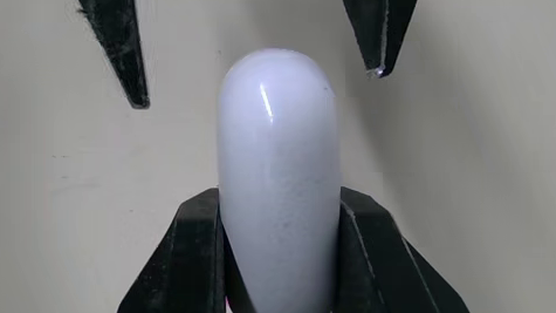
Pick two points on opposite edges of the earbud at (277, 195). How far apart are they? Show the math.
True size ≈ 1.9 cm
Opposite edges: (220, 195), (338, 195)
Size in pixels = 338 - 220 = 118 px
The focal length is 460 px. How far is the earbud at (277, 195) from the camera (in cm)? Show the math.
Depth = focal length * true size / size in pixels = 460 * 1.9 / 118 = 7.4 cm
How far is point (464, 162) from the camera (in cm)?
19.2
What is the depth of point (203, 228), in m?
0.07
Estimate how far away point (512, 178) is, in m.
0.19
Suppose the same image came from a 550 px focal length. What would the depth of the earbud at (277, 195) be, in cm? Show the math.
Depth = focal length * true size / size in pixels = 550 * 1.9 / 118 = 8.9 cm
